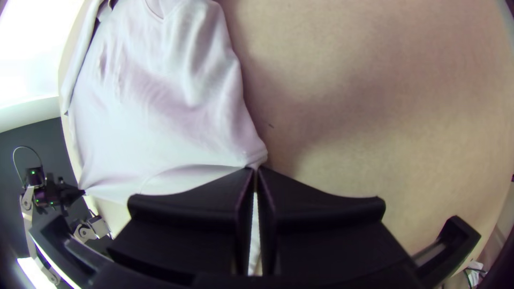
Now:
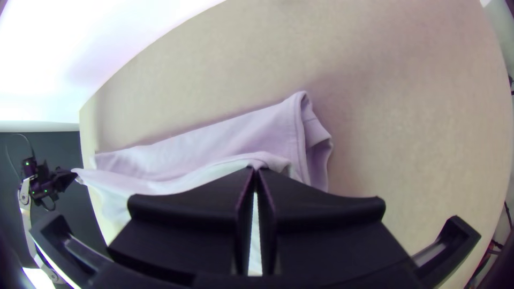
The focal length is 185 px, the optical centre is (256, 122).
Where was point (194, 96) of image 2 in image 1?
out of view
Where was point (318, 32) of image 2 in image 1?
out of view
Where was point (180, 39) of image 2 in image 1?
out of view
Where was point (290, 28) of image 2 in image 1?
out of view
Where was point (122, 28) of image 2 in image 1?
out of view
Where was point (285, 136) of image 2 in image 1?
out of view
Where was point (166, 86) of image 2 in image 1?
out of view
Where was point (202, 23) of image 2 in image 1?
out of view
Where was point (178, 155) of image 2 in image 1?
out of view
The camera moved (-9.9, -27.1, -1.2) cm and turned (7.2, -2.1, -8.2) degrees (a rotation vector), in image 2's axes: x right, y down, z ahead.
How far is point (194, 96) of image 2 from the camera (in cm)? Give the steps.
In image 1: out of view, so can't triangulate
Estimated depth ≈ 21.5 cm
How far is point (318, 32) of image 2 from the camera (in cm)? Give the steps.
In image 1: out of view, so can't triangulate
Estimated depth ≈ 15.5 cm
